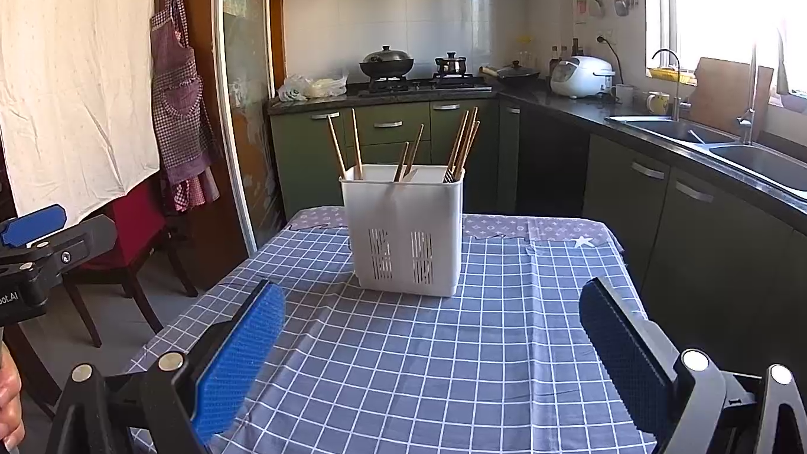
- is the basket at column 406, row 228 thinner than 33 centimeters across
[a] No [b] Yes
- [b]
